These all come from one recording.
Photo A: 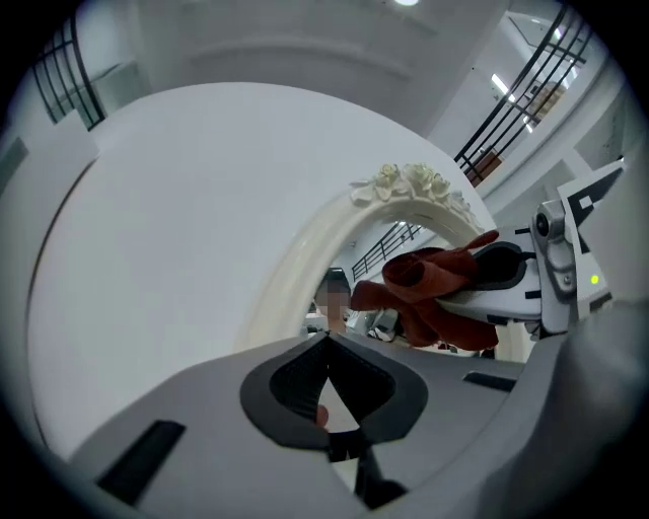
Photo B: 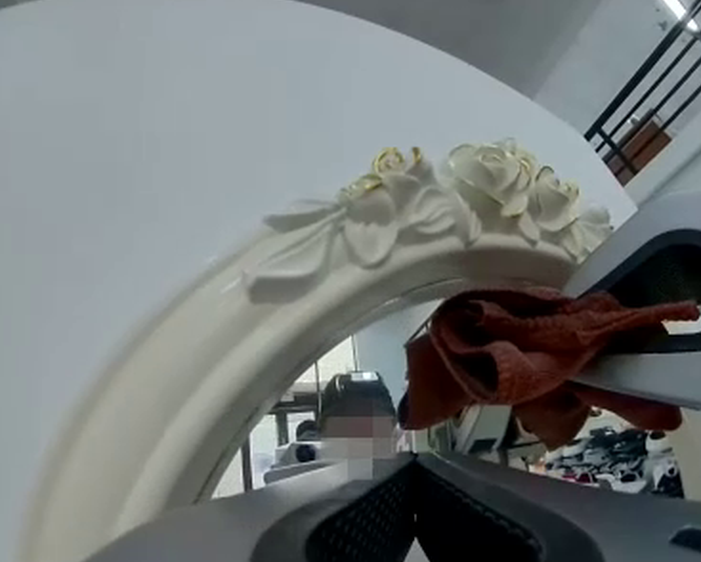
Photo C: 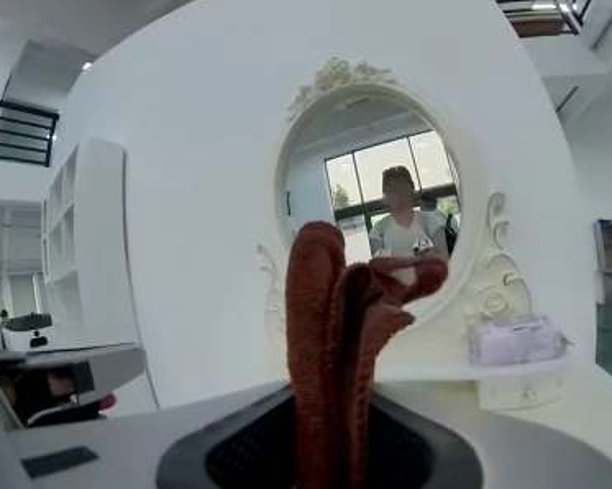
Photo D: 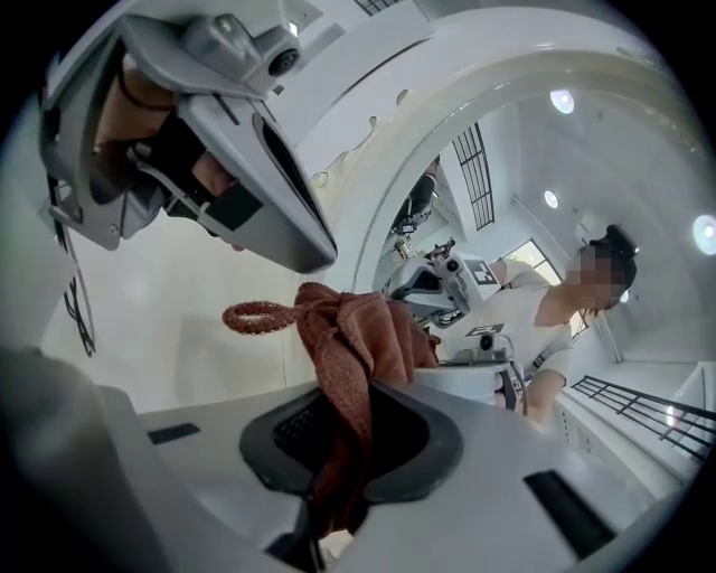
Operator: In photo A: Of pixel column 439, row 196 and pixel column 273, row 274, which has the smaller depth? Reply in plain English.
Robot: Closer: pixel column 273, row 274
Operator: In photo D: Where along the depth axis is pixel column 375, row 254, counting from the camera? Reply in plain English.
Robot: About 0.181 m.
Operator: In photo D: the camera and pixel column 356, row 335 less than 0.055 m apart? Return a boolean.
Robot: False
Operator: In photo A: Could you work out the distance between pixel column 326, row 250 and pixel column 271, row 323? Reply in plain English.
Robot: They're about 0.079 m apart.
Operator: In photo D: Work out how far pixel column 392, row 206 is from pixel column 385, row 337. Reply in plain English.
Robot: Close to 0.142 m.
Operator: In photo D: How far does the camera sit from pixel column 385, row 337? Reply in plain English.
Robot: Roughly 0.115 m from the viewpoint.
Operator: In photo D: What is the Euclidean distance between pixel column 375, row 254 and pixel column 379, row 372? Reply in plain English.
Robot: The distance is about 0.120 m.
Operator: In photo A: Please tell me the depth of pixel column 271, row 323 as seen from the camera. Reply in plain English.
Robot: 0.109 m.
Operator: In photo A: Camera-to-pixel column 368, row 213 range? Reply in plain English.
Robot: It's about 0.176 m away.
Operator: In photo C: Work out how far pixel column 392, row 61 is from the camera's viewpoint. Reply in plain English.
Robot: Looks like 0.521 m.
